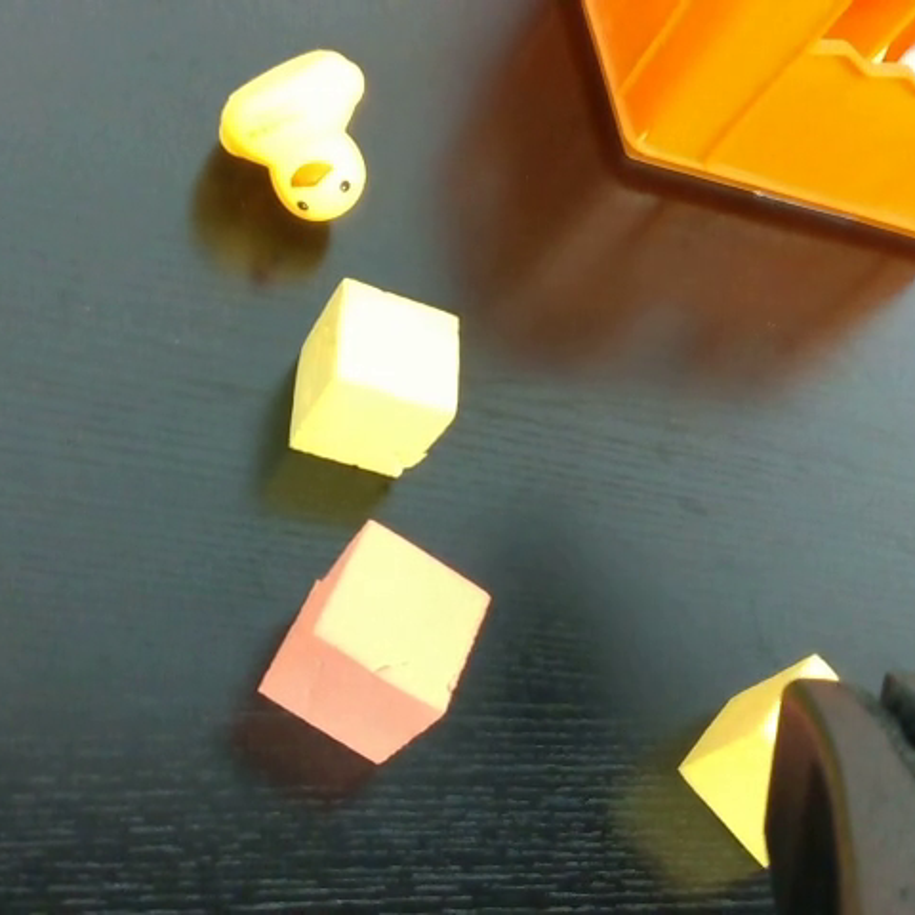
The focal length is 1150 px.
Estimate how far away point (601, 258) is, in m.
0.448
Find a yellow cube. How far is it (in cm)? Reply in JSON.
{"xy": [376, 386], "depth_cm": 30.9}
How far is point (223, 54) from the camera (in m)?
0.411
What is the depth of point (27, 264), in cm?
32.6
